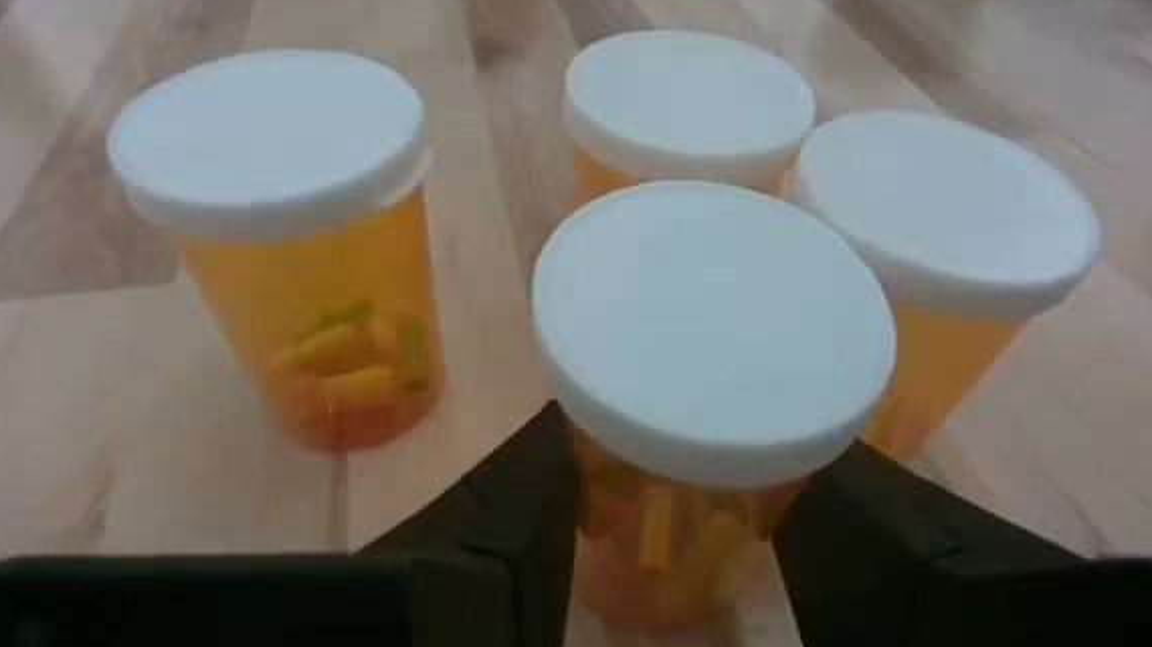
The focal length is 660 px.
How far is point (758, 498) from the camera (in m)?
0.078
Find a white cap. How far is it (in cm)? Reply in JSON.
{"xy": [716, 324], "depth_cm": 7.5}
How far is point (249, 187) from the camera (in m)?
0.089
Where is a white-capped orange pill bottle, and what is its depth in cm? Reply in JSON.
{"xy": [271, 154], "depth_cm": 9.4}
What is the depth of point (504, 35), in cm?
27.6
